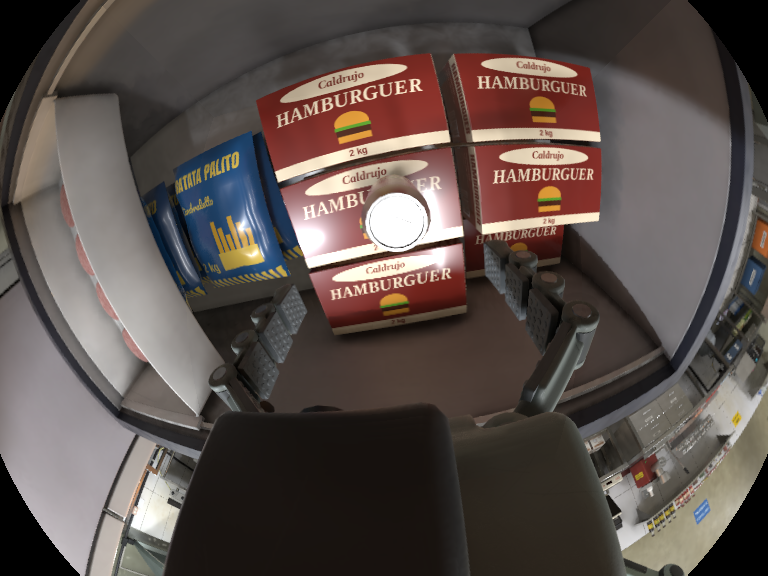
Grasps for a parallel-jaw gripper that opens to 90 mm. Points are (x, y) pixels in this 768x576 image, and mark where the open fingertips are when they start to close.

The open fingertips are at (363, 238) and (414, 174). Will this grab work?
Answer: Yes

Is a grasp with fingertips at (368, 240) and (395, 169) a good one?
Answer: Yes

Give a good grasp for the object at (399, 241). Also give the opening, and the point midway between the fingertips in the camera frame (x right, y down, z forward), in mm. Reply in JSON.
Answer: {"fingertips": [[352, 218], [438, 206]], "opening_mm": 87, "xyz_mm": [11, -76, 242]}

